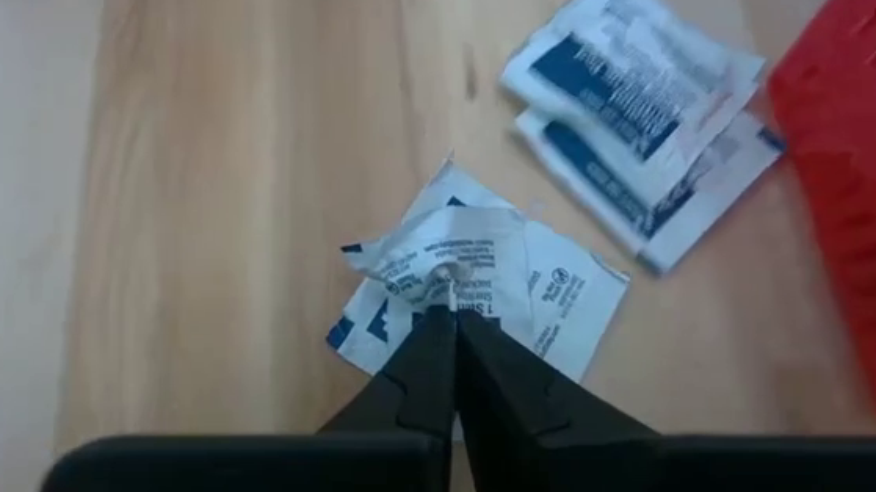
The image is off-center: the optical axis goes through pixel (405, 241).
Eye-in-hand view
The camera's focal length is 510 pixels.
(1) I need the 3D location of the alcohol prep pad packet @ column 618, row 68 in the camera's coordinate frame (x right, y down, z forward). What is it in mm?
Solution: 54, -44, 128
